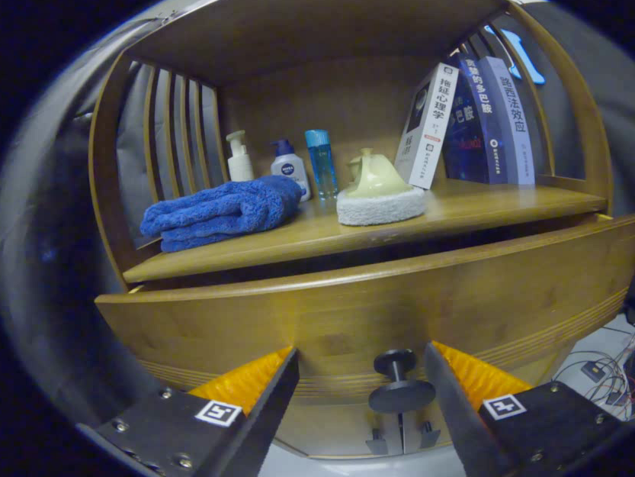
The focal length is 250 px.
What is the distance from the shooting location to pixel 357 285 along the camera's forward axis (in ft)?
0.413

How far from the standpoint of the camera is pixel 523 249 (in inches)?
4.28

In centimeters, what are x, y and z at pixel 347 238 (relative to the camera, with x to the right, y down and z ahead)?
(2.1, 0.0, 17.9)

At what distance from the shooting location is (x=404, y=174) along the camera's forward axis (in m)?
0.370

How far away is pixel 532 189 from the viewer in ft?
0.720

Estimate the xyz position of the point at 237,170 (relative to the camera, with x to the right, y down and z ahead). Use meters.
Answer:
(-0.160, -0.151, 0.455)

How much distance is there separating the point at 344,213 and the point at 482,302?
0.127 m

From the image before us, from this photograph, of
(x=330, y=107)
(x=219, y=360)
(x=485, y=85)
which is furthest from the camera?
(x=330, y=107)

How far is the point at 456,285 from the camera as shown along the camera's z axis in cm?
11.9

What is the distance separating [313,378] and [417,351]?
0.239 feet

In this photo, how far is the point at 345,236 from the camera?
180mm

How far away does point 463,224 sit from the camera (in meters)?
0.162

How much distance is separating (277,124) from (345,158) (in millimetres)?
178

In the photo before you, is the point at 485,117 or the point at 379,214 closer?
the point at 379,214

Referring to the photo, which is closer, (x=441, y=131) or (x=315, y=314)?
(x=315, y=314)

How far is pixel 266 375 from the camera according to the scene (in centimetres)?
10.9

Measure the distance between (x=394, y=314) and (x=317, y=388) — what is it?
0.086 meters

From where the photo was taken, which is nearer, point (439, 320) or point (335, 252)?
point (439, 320)

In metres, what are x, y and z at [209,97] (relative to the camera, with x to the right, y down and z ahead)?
(-0.262, -0.364, 0.437)

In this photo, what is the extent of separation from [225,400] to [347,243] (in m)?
0.138

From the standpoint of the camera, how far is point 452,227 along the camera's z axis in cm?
16.4

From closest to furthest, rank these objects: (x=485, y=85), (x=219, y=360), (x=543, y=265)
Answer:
(x=543, y=265) < (x=219, y=360) < (x=485, y=85)

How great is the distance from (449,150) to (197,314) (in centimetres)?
49.7
